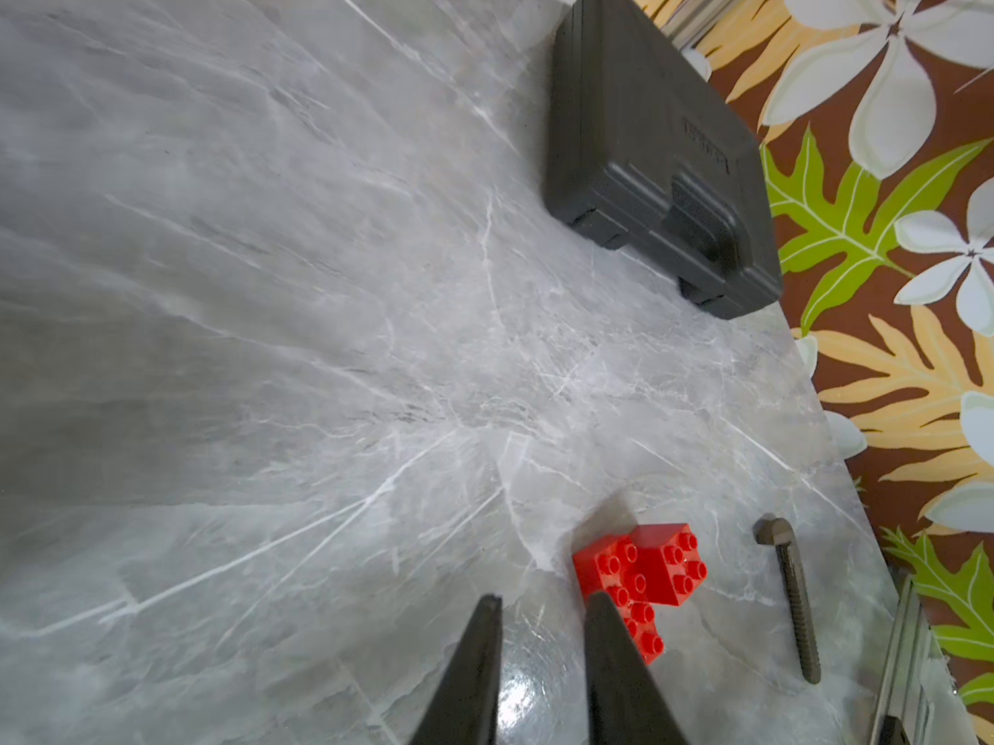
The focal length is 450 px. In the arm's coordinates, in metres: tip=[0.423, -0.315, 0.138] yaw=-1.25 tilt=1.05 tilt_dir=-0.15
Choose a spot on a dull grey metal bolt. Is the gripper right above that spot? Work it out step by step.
Dull grey metal bolt: at (772, 532)
Where the gripper would land: (360, 601)
Gap right in the picture ≈ 0.332 m
Gap up in the picture ≈ 0.039 m
Picture right, in the arm's axes = (cos(yaw), sin(yaw)) = (cos(-1.25), sin(-1.25)) = (0.315, -0.949)
Picture up, in the arm's axes = (-sin(yaw), cos(yaw)) = (0.949, 0.315)
Move = gap right * picture right + gap up * picture up = 0.332 * (0.315, -0.949) + 0.039 * (0.949, 0.315) = (0.142, -0.303) m
New position = tip + move = (0.423, -0.315) + (0.142, -0.303) = (0.565, -0.618) m
Distance to move = sqrt(0.142^2 + (-0.303)^2) = 0.335 m
Lined up (within 0.02 m)? 0.335 >= 0.02, so no
